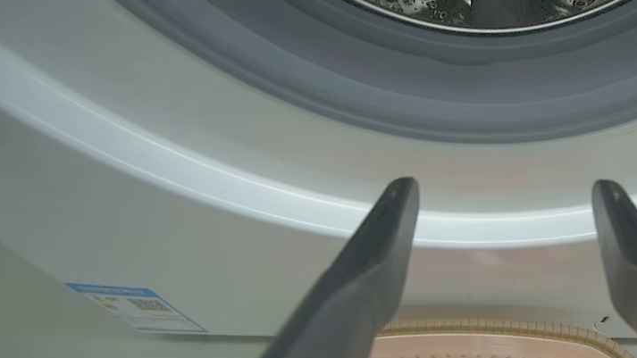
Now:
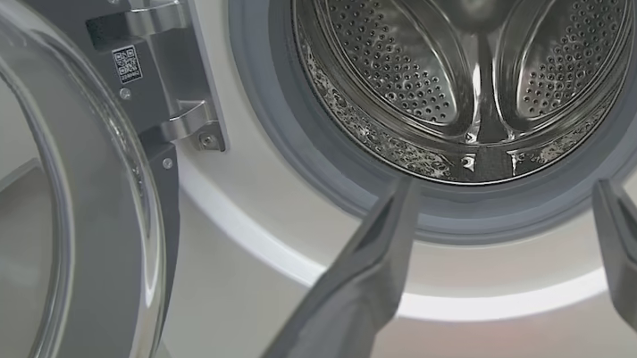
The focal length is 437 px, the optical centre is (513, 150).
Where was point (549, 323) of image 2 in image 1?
[588, 254]
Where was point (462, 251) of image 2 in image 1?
[459, 155]
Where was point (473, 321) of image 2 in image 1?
[473, 250]
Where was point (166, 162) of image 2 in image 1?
out of view
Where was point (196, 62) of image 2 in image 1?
out of view
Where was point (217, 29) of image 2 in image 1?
out of view
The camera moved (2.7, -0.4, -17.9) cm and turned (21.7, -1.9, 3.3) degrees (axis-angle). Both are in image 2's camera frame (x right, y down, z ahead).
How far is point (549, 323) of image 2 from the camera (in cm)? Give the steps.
In image 1: (588, 254)
Lens distortion: small
Corrected for the turn = (588, 254) rotated by (-21.7, 1.9, -3.3) degrees = (631, 452)
Parallax in y = 452 - 323 = 129 px
Pixels from centre = 452 - 150 = 302 px
Depth = (focal length * move down - pixels from centre * move ahead) / parallax = (437 * (-0.4) - 302 * (-17.9)) / 129 = (-174.8 - (-5405.8)) / 129 = 5231 / 129 = 40.6 cm
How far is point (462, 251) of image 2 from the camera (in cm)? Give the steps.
In image 1: (459, 155)
Lens distortion: small
Corrected for the turn = (459, 155) rotated by (-21.7, 1.9, -3.3) degrees = (475, 332)
Parallax in y = 332 - 251 = 81 px
Pixels from centre = 332 - 150 = 182 px
Depth = (focal length * move down - pixels from centre * move ahead) / parallax = (437 * (-0.4) - 182 * (-17.9)) / 81 = (-174.8 - (-3257.8)) / 81 = 3083 / 81 = 38.1 cm
